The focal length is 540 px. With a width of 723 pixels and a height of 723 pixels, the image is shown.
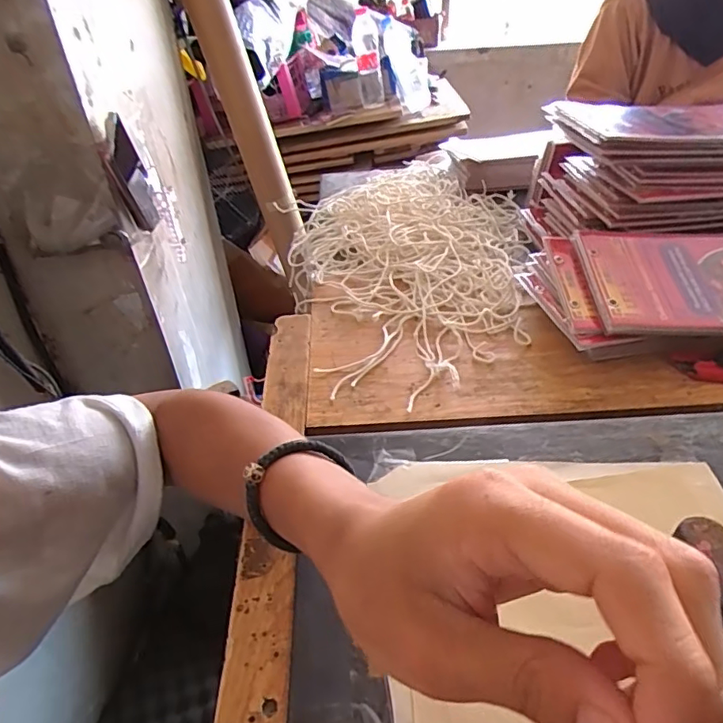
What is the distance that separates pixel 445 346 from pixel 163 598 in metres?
1.010

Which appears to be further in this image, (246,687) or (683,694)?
(246,687)

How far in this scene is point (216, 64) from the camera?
1256mm

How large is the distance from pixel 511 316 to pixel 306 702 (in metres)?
0.345

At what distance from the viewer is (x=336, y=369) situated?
18.03 inches

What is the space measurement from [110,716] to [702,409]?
1.172m

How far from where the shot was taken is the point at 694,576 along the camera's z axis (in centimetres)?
12.5

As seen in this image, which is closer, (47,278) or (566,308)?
(566,308)

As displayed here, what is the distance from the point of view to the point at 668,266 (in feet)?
1.466

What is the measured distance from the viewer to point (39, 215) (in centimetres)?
74.5

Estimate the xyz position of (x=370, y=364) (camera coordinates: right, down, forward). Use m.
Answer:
(0.008, 0.002, 0.459)

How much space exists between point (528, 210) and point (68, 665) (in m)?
1.035

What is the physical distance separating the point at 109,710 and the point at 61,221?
922 mm

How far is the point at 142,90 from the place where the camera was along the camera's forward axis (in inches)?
33.66

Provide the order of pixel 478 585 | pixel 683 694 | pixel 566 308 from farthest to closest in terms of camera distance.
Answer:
1. pixel 566 308
2. pixel 478 585
3. pixel 683 694

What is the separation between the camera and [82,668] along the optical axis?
97.0 cm

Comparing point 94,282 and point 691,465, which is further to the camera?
point 94,282

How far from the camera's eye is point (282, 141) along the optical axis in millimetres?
1468

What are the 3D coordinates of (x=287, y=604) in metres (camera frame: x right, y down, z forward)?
(-0.042, 0.137, 0.307)

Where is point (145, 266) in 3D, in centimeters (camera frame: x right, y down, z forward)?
(-33.3, -14.7, 83.9)

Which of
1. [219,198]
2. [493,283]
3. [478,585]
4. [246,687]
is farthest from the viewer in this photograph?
[219,198]

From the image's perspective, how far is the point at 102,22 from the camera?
73.7 centimetres

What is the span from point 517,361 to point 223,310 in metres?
0.935
